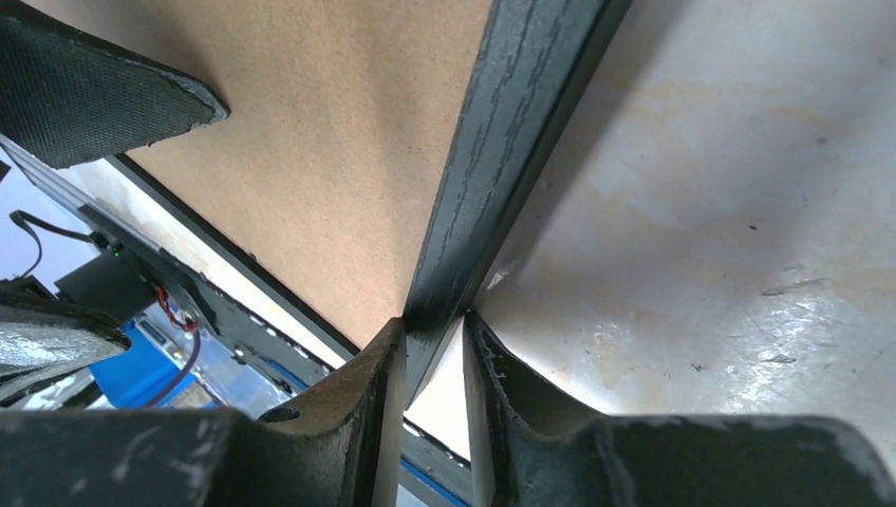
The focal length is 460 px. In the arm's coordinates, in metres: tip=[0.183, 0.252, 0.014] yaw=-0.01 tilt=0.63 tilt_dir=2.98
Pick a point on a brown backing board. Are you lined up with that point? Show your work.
Brown backing board: at (337, 74)
Going straight down, the gripper lands at: (436, 319)
Error right in the image ≈ -0.027 m
Error up in the image ≈ 0.074 m
Image right, in the arm's axes = (cos(yaw), sin(yaw)) = (cos(-0.01), sin(-0.01)) = (1.000, -0.010)
Image up, in the arm's axes = (-sin(yaw), cos(yaw)) = (0.010, 1.000)
Move = error right × image right + error up × image up = -0.027 × (1.000, -0.010) + 0.074 × (0.010, 1.000) = (-0.026, 0.074) m
Target = tip + move = (0.183, 0.252) + (-0.026, 0.074) = (0.157, 0.326) m
Distance to move = √((-0.026)² + 0.074²) = 0.078 m
Lined up (within 0.02 m)? 0.078 ≥ 0.02, so no
